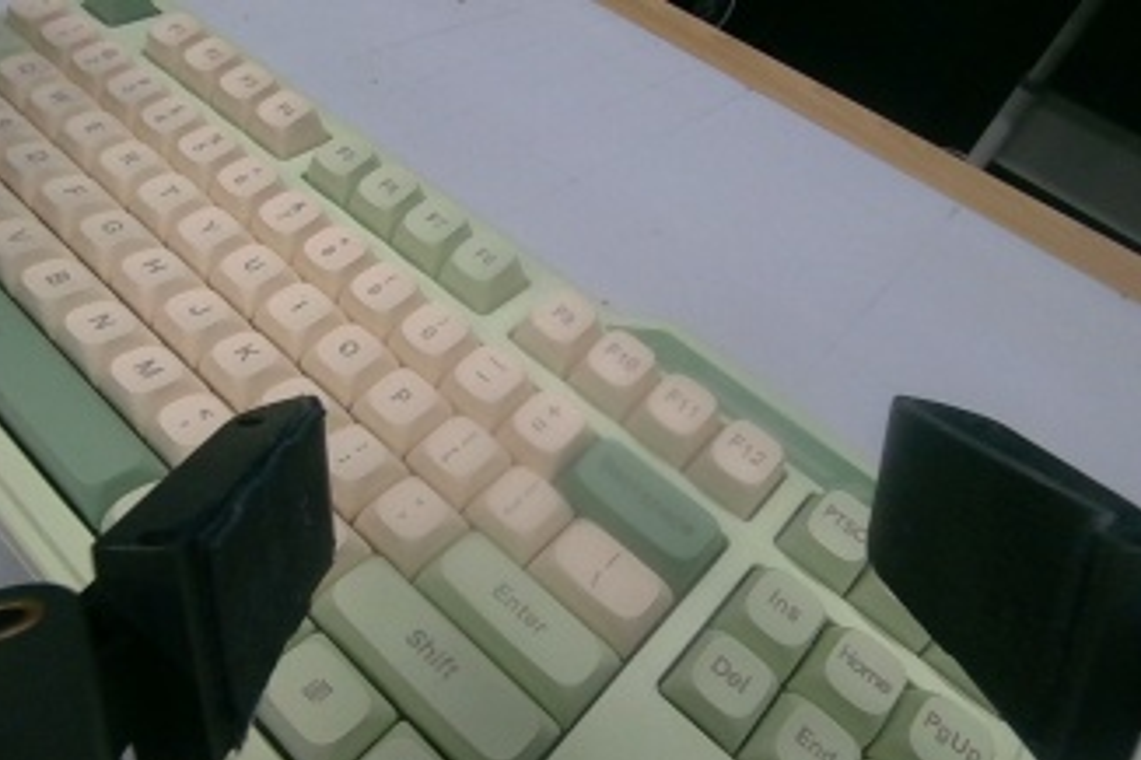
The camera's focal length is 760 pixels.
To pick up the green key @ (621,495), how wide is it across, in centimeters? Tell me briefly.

The breadth of the green key @ (621,495) is about 1.7 cm.

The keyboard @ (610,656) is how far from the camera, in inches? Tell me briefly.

Seen from the camera, the keyboard @ (610,656) lies at a depth of 5.9 in.

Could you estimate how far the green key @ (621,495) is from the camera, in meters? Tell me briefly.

The estimated depth of the green key @ (621,495) from the camera is 0.167 m.

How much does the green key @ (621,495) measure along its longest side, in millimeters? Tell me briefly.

The longest side of the green key @ (621,495) is approximately 35 mm.

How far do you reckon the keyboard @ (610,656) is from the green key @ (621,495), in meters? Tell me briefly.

Taking depth into account, the keyboard @ (610,656) and the green key @ (621,495) are 0.035 m apart.

